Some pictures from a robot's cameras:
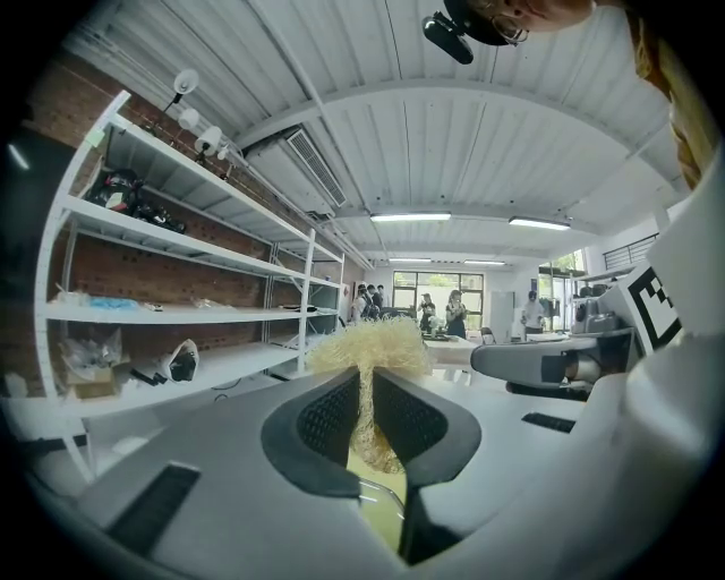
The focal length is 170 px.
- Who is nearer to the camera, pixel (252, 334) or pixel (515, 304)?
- Pixel (252, 334)
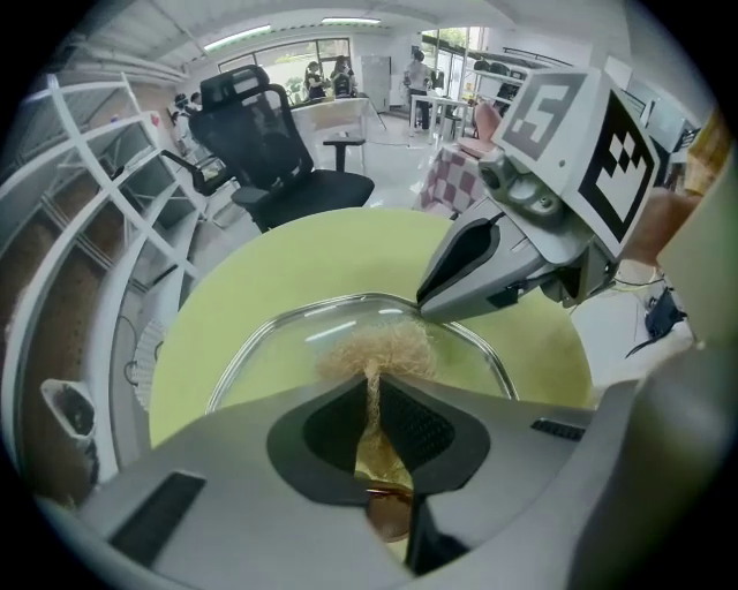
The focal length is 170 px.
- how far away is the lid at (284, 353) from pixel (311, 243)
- Approx. 0.14 m
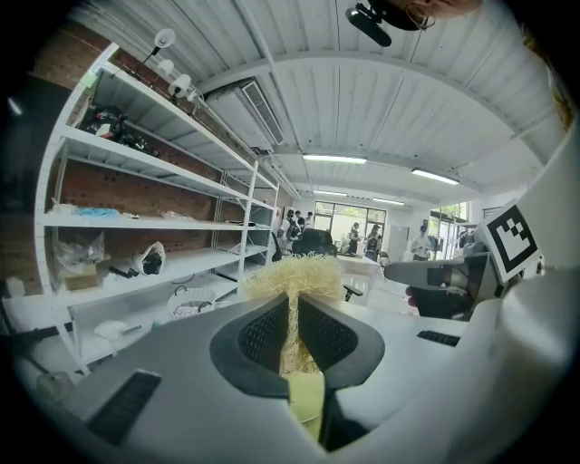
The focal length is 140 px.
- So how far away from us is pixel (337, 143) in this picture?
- Approx. 2.47 m
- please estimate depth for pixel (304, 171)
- Approx. 4.26 m
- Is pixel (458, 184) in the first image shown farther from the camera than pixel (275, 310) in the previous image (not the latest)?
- Yes
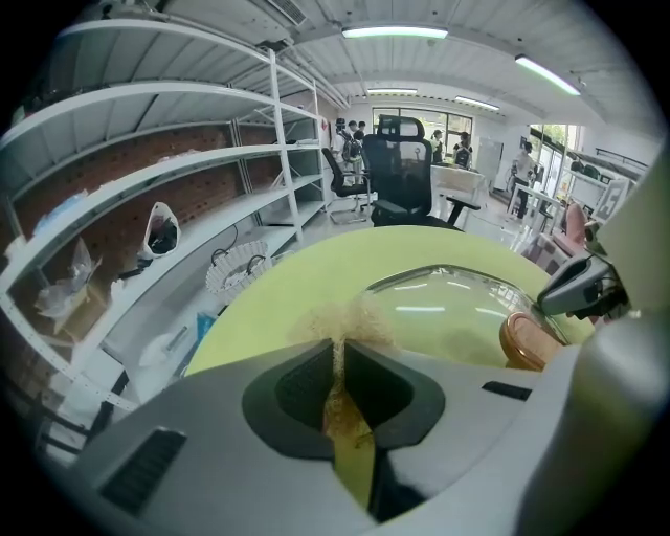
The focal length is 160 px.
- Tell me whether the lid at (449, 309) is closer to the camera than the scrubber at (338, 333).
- No
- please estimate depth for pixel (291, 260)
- Approx. 0.25 m
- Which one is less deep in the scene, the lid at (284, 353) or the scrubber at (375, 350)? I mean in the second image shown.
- The scrubber
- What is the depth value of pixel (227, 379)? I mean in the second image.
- Approx. 0.13 m
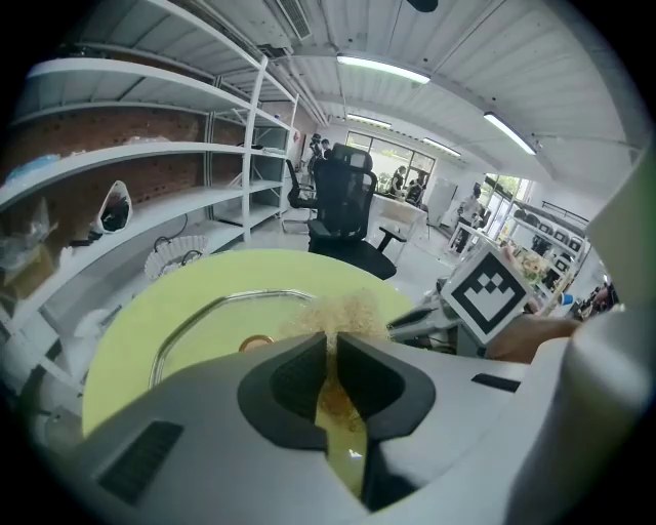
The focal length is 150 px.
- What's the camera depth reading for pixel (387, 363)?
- Approx. 0.06 m
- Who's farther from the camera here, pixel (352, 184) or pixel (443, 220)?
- Pixel (443, 220)
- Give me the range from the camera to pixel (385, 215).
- Approx. 1.66 m
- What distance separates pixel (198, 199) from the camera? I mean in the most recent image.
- Approx. 1.01 m
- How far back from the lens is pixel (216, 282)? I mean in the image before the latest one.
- Approx. 0.84 m
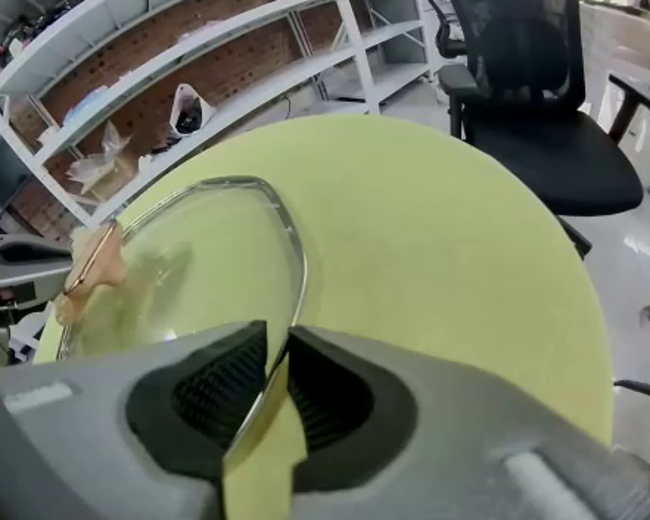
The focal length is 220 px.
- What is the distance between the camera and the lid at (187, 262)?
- Approx. 0.17 m
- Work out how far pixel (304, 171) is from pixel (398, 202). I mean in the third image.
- Approx. 3.88 m
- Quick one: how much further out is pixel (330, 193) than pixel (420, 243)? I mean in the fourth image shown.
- Approx. 2.47 m
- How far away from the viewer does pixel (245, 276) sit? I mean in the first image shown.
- Approx. 1.77 m
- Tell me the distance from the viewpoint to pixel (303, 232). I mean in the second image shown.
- Approx. 0.24 m
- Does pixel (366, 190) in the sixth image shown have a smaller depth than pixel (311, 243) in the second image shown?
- Yes
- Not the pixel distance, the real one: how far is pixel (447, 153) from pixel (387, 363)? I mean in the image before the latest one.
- Approx. 6.99 m
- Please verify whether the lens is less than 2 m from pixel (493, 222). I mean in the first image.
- No
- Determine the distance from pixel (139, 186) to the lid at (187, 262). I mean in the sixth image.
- Approx. 1.11 m
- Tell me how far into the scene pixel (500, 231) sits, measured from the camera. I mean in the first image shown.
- Approx. 3.19 m
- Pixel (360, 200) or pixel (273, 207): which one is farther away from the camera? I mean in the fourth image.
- Pixel (360, 200)
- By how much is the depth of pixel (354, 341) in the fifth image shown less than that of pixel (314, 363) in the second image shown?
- 0.07 m
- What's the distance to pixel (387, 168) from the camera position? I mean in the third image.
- Approx. 2.90 m
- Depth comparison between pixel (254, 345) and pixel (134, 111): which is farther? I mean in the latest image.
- Pixel (134, 111)
